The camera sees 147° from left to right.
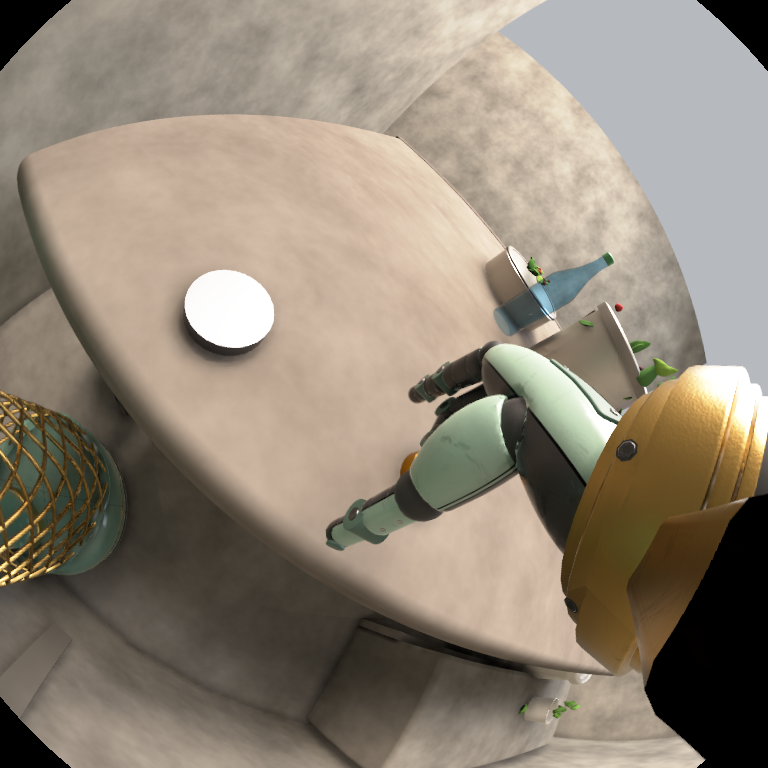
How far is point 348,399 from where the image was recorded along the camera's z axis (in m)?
0.238

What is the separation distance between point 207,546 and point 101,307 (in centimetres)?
82.7

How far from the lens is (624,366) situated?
1.250ft

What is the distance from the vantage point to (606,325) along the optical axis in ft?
1.317

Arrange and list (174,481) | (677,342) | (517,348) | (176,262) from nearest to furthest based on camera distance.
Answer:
1. (517,348)
2. (176,262)
3. (174,481)
4. (677,342)

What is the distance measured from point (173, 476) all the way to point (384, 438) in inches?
31.47

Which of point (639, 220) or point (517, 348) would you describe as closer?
point (517, 348)

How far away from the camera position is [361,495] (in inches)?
8.24

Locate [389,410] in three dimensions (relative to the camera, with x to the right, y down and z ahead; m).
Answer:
(0.005, 0.023, 0.262)

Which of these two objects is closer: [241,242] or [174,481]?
[241,242]

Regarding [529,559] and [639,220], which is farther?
[639,220]

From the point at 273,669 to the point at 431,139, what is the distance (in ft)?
11.774

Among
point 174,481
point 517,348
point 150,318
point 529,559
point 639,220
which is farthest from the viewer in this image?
point 639,220

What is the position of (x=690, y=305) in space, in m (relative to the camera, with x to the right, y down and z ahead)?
(3.109, -0.796, 1.798)

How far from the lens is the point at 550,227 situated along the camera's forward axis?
2.172 m

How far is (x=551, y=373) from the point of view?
2.94 inches

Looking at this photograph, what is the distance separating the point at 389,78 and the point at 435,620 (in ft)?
6.573

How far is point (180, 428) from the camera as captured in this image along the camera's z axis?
0.485 feet

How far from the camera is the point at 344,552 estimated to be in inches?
7.14

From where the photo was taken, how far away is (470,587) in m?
0.236

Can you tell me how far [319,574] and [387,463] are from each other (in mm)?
103

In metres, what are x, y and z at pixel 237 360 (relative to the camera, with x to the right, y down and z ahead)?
(-0.101, -0.016, 0.188)

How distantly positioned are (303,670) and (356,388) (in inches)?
41.36
